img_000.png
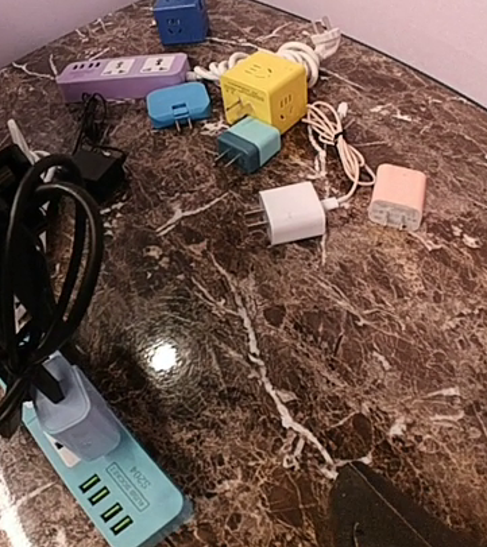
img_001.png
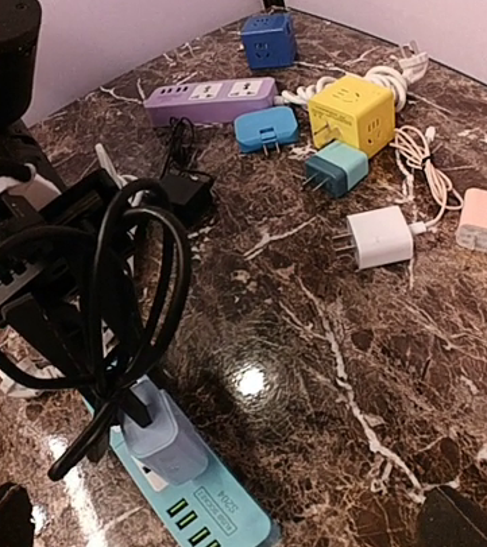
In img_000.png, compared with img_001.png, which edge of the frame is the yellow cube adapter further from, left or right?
right
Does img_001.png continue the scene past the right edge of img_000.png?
no
